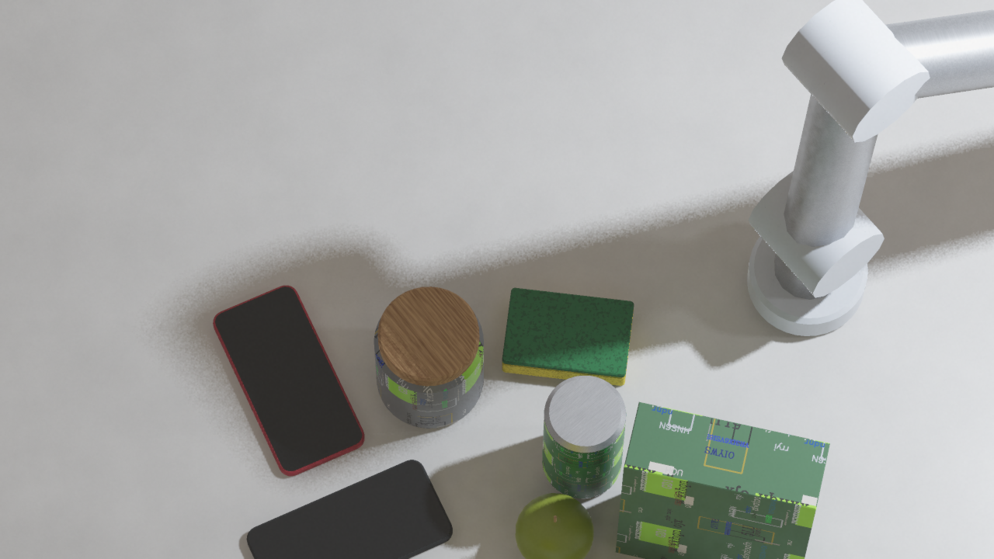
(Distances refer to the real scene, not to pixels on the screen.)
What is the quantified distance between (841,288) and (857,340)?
0.051 m

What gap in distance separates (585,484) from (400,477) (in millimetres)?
156

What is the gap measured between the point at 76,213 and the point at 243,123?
0.163 m

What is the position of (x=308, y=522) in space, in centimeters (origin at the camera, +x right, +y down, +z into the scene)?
(-15.5, 20.0, 335.6)

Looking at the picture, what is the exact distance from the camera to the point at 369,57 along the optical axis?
352.2 cm

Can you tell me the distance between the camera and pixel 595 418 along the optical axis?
10.725ft

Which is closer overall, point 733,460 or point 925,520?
point 733,460

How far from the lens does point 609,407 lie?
10.737 feet

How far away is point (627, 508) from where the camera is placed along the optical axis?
10.647 ft

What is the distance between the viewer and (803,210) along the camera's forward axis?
3.248 meters

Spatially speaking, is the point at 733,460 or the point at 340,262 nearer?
the point at 733,460

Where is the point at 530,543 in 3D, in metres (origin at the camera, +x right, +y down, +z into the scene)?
(0.027, 0.214, 3.306)

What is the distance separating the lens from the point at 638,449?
3164 mm

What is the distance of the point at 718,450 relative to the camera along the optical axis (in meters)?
3.164

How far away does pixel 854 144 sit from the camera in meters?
3.115

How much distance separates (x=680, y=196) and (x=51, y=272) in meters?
0.538
